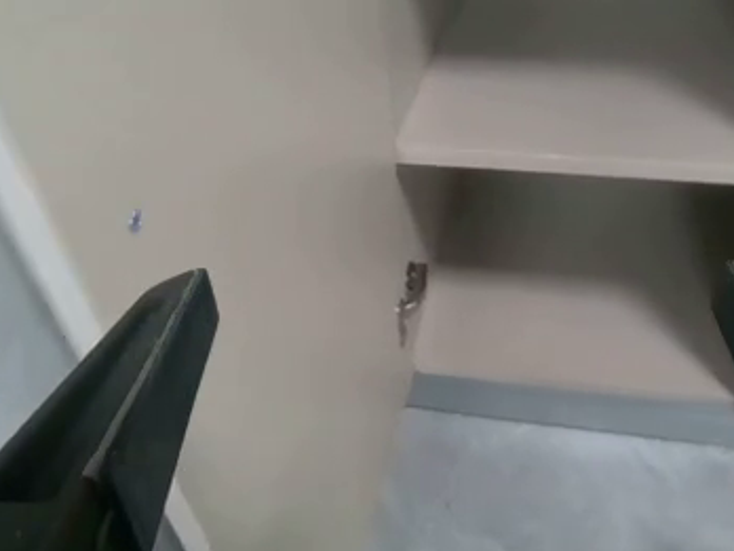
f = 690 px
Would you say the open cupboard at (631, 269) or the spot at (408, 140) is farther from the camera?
open cupboard at (631, 269)

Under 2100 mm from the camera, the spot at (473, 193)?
Yes

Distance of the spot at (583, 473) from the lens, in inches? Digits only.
32.3

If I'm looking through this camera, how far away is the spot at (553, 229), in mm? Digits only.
949

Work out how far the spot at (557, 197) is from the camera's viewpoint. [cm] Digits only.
99.0

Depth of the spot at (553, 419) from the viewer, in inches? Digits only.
33.4

